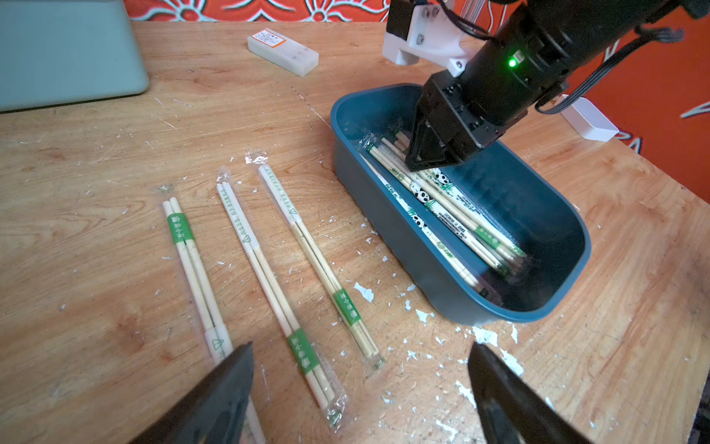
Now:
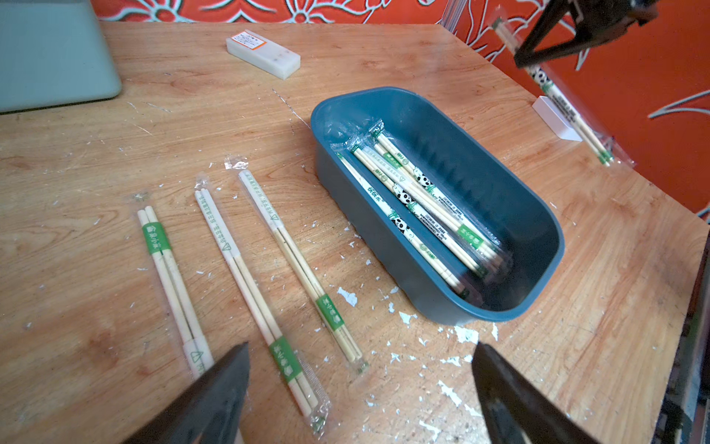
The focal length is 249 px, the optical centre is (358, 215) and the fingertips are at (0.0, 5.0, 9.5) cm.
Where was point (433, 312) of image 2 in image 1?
[450, 311]
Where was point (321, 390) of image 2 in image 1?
[338, 384]
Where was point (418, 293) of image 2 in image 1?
[436, 292]
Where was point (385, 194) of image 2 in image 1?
[402, 191]
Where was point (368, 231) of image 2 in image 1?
[385, 227]
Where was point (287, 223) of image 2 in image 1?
[304, 217]
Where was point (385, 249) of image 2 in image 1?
[403, 245]
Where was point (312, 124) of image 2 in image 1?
[330, 121]
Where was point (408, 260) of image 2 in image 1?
[427, 256]
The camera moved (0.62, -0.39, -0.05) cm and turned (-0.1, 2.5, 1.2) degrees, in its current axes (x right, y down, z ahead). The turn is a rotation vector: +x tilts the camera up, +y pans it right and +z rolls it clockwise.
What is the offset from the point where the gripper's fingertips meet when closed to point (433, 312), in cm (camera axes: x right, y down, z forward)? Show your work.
Match in image 1: (450, 311)
Lens distortion: small
Without the rotation = (450, 311) rotated by (0.1, -2.5, -1.2) degrees = (440, 307)
Parallax in x = 440 - 433 = 7 px, too small to triangulate
Estimated depth ≈ 20.0 cm
Right of the camera ≈ 6.0 cm
Down from the camera ≈ 7.4 cm
Offset = (right, down, depth) - fingertips = (6.0, 7.4, 20.0) - (0.0, 5.0, 9.5) = (6.0, 2.4, 10.5) cm
Would closing now pinch that exact spot? no
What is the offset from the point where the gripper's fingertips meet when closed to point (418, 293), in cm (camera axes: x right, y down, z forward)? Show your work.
Match in image 1: (436, 292)
Lens distortion: small
Without the rotation = (436, 292) rotated by (0.1, -2.5, -1.2) degrees = (426, 289)
Parallax in x = 426 - 418 = 8 px, too small to triangulate
Estimated depth ≈ 20.0 cm
Right of the camera ≈ 4.9 cm
Down from the camera ≈ 5.9 cm
Offset = (right, down, depth) - fingertips = (4.9, 5.9, 20.0) - (0.0, 5.0, 9.5) = (4.9, 0.9, 10.5) cm
Would closing now pinch that exact spot? no
